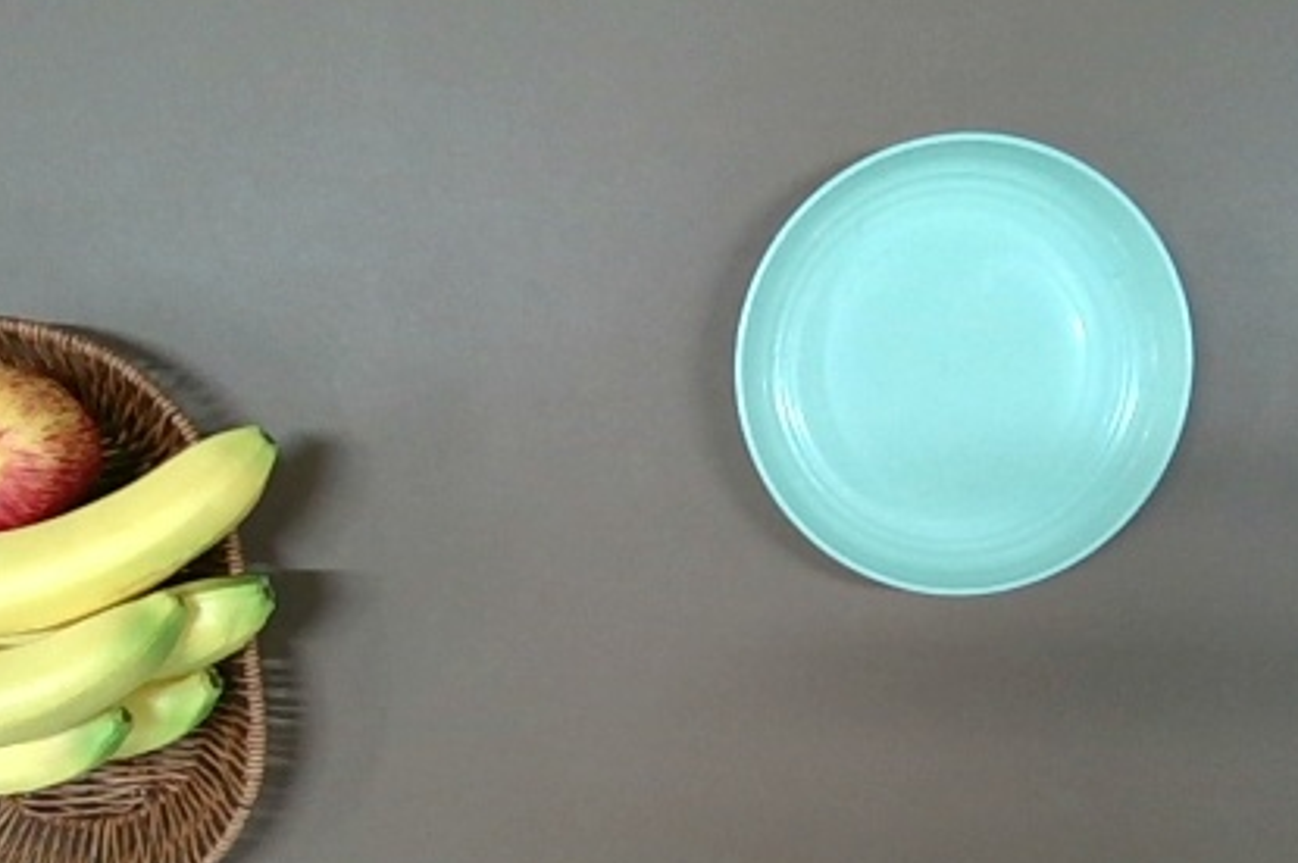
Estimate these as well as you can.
To put the pale mint-green plate at column 964, row 329 where the brown wicker basket at column 107, row 845 is, should it go right or left in the photo?
a: right
b: left
b
Is the pale mint-green plate at column 964, row 329 too wide to go between the gripper's fingers at their full opening of 9.3 cm?
a: Yes
b: No
a
With the brown wicker basket at column 107, row 845 as the reference, is the pale mint-green plate at column 964, row 329 down or up on screen?
a: down
b: up
b
